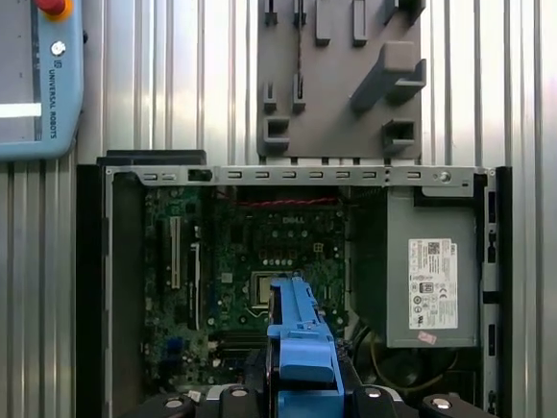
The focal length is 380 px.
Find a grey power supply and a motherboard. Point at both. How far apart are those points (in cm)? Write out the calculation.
Grey power supply: pixel (429, 270), depth ≈ 32.6 cm
Motherboard: pixel (248, 259), depth ≈ 46.2 cm
Gap in the image plane ≈ 16.6 cm
Depth gap = 46.2 - 32.6 = 13.6 cm
Distance = √(gap in the image plane² + depth gap²) = √(16.6² + 13.6²) = 21.5 cm
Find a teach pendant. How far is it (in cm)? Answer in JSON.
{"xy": [16, 68], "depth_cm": 44.2}
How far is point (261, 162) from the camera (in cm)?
47.9
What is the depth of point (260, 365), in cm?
13.4
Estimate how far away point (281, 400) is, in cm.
11.6
